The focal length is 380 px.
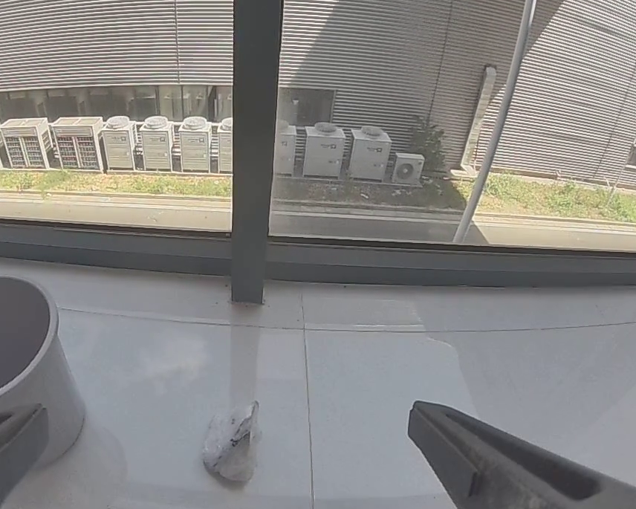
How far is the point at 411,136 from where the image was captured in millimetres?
768

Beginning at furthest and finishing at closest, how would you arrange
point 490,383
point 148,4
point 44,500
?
point 490,383 > point 148,4 > point 44,500

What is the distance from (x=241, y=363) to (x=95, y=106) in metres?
0.580

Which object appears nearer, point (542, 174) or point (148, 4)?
point (148, 4)

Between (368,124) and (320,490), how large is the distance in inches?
25.05

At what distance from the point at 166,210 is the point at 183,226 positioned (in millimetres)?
54

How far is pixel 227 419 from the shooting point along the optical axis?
52.7 cm

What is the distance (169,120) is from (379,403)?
2.128ft

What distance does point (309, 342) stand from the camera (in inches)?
28.47

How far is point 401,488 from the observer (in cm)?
53.7

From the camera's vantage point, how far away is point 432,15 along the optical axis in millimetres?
622

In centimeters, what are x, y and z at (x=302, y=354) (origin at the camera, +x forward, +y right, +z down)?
(69.9, -2.6, 18.0)

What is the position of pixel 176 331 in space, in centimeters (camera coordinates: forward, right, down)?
(68.9, -26.1, 14.8)

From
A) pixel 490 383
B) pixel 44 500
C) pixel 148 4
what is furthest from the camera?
pixel 490 383

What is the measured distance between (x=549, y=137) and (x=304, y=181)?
0.551 metres

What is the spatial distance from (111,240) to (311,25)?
612 mm

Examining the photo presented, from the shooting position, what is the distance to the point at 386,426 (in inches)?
24.28

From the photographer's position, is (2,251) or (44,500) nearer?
(44,500)

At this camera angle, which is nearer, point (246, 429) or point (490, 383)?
point (246, 429)

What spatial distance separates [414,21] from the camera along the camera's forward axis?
2.053 ft

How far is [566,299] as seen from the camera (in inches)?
36.25

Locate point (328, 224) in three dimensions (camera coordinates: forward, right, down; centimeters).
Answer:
(88.1, 2.3, -6.8)

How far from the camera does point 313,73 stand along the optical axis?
2.205ft
